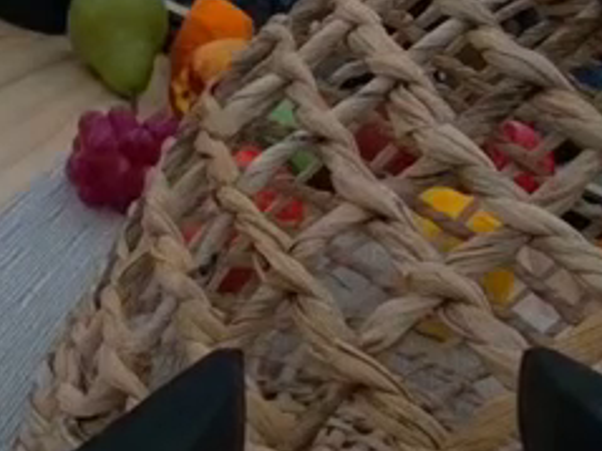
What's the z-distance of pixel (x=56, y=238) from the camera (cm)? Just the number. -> 41.8
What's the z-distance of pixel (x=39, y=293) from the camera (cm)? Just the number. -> 37.1
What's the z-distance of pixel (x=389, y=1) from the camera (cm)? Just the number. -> 17.6
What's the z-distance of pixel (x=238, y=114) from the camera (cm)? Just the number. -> 17.1
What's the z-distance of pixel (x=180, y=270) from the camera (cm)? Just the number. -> 15.6
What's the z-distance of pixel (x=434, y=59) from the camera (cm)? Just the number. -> 15.9
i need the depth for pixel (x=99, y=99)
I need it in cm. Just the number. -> 60.9
